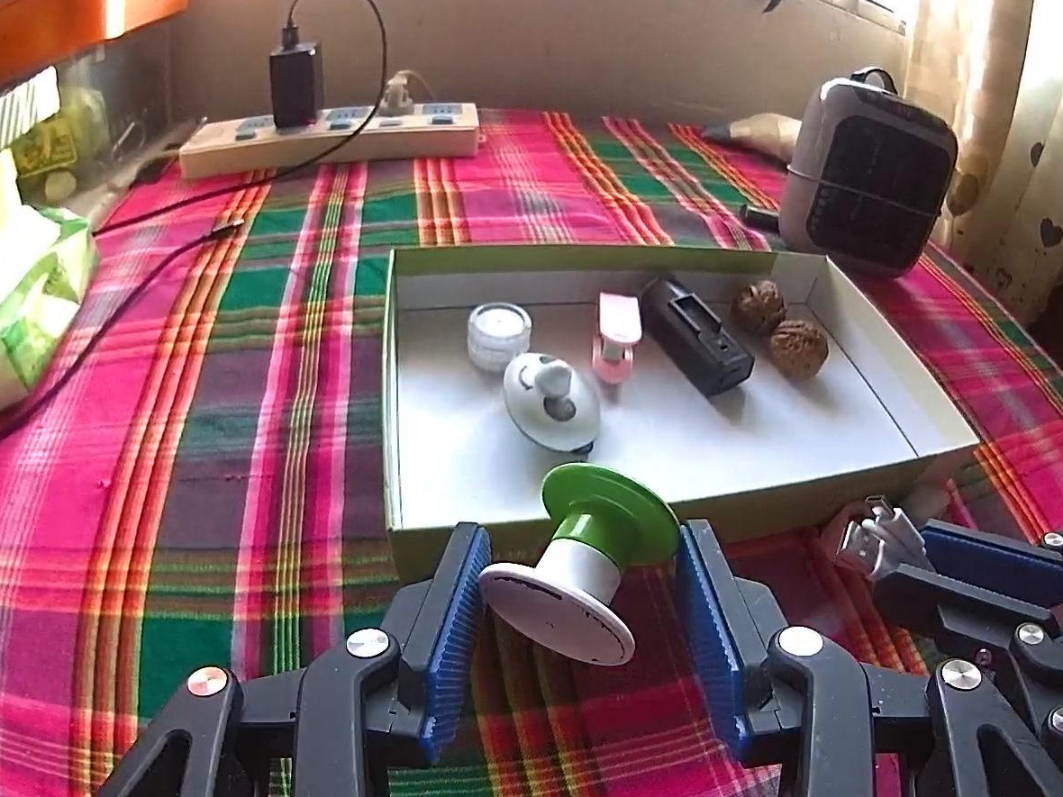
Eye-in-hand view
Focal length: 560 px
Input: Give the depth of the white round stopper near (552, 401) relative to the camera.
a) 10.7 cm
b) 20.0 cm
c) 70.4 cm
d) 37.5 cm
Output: b) 20.0 cm
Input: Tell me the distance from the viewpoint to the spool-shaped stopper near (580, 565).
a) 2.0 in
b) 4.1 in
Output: b) 4.1 in
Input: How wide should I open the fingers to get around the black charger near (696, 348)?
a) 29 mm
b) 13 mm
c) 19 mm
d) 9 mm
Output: a) 29 mm
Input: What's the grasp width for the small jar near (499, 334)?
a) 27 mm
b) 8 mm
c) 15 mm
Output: a) 27 mm
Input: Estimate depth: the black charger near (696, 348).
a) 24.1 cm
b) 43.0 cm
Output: a) 24.1 cm
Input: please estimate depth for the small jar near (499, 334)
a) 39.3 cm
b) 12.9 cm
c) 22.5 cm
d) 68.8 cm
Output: c) 22.5 cm
